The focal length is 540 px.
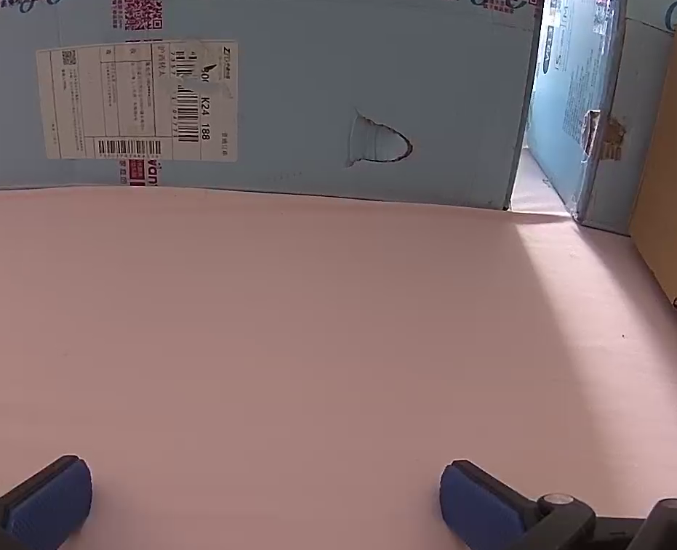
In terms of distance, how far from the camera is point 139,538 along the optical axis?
0.413 feet

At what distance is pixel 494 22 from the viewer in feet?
0.889

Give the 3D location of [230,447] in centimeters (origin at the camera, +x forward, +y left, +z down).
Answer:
(15.8, 3.2, 5.2)

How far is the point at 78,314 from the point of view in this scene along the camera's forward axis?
0.683ft

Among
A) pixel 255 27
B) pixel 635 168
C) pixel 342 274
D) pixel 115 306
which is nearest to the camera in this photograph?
pixel 115 306

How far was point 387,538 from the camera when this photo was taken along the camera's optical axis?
0.444ft

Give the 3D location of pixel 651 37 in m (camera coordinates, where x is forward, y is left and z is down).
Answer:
(0.263, -0.189, -0.145)

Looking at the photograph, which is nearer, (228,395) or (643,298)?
(228,395)

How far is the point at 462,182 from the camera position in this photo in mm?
320

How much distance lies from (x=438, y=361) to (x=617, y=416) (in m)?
0.074

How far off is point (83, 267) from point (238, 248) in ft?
0.248

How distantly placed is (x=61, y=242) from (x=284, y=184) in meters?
0.134

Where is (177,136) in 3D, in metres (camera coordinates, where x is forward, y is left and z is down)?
(0.309, 0.094, -0.084)

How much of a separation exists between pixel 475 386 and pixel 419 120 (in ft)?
0.557

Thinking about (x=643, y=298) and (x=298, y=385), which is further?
(x=643, y=298)

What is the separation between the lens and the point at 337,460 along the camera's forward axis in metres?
0.157

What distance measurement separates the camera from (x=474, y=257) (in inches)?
10.83

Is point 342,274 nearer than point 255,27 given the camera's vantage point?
Yes

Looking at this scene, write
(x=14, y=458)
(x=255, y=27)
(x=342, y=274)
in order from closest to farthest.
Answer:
(x=14, y=458) → (x=342, y=274) → (x=255, y=27)

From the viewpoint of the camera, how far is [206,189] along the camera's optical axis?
1.066 ft

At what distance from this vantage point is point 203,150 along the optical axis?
31.3 cm

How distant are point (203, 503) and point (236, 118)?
0.227 meters

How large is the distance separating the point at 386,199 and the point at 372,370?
0.506ft
